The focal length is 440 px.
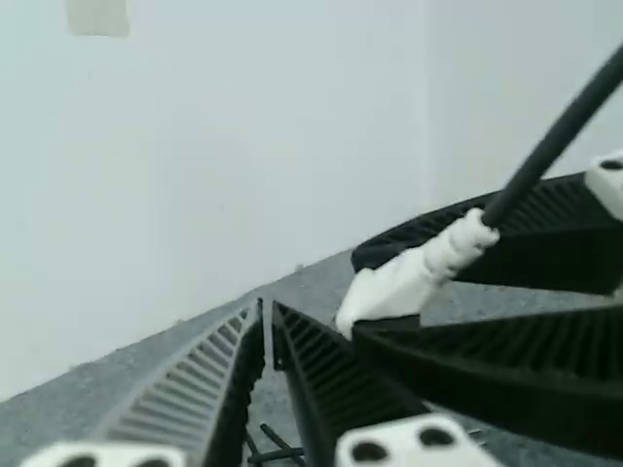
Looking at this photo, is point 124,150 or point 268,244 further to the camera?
point 268,244

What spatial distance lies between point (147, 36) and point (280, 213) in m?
0.272

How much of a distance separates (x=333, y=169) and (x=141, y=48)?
31.4cm

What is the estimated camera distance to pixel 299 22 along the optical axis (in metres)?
0.577

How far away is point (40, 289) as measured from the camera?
44.5 cm

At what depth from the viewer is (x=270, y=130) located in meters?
0.584

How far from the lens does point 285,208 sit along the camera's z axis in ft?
2.059

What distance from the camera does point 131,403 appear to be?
0.267ft

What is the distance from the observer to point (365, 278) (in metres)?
0.102

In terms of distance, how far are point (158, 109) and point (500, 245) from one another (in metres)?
0.452

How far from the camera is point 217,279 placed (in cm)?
57.8

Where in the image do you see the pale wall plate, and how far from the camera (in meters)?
(98, 16), 0.429 meters

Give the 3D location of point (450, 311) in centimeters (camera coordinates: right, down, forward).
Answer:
(15.9, 8.7, 50.0)

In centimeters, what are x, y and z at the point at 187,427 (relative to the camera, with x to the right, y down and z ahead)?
(-2.1, 3.3, 7.5)

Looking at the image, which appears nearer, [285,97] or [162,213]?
[162,213]

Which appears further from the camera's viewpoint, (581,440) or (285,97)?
(285,97)

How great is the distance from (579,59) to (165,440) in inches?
26.81

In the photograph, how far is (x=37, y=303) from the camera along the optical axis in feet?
1.461
